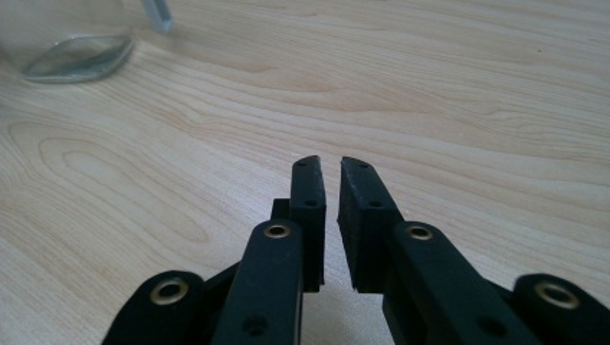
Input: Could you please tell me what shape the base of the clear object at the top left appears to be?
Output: Round, seen as an oval
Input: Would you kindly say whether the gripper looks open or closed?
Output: Nearly closed, with a narrow gap
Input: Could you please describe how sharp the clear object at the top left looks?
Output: Somewhat blurry
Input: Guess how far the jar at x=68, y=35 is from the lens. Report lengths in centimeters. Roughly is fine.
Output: 22 centimetres.
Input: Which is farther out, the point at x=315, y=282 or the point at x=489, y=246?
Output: The point at x=489, y=246.
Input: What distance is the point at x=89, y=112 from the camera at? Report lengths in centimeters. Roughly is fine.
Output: 19 centimetres.
